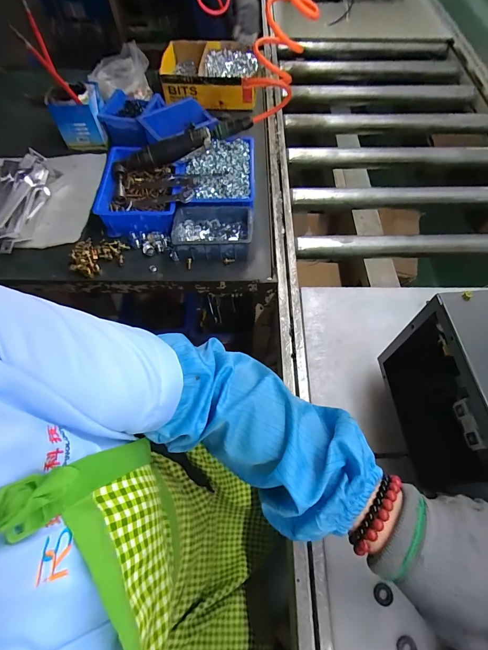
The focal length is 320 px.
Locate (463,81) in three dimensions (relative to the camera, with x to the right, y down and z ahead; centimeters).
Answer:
(70.0, -77.2, 99.0)

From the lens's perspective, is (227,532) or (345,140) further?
(345,140)

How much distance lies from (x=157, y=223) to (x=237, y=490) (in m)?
0.523

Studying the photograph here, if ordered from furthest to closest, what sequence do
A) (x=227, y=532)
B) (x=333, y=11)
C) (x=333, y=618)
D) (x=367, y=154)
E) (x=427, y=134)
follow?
1. (x=333, y=11)
2. (x=427, y=134)
3. (x=367, y=154)
4. (x=227, y=532)
5. (x=333, y=618)

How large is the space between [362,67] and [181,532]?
4.236ft

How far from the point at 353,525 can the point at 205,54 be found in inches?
43.48

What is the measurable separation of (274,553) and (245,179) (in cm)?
71.7

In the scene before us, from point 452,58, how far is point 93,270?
4.385 feet

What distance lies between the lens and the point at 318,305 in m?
0.571

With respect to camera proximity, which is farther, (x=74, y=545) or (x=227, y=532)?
(x=227, y=532)

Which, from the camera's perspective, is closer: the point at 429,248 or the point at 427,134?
the point at 429,248

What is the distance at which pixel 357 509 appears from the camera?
0.235 m

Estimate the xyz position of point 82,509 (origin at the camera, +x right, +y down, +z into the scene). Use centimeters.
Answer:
(-9.6, 11.0, 19.3)

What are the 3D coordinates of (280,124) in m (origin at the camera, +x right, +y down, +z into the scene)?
(0.097, -0.525, 0.831)

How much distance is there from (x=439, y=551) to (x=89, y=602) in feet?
0.752

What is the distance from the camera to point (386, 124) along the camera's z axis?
881 mm

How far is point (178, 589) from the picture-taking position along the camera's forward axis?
1.363ft

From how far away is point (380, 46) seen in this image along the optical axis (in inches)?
40.80

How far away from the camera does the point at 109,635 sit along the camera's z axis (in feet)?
0.627

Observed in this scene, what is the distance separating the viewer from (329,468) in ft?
0.786

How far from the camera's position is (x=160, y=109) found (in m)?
0.725

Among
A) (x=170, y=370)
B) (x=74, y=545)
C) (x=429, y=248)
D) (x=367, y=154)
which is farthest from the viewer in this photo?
(x=367, y=154)

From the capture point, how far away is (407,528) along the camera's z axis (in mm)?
223
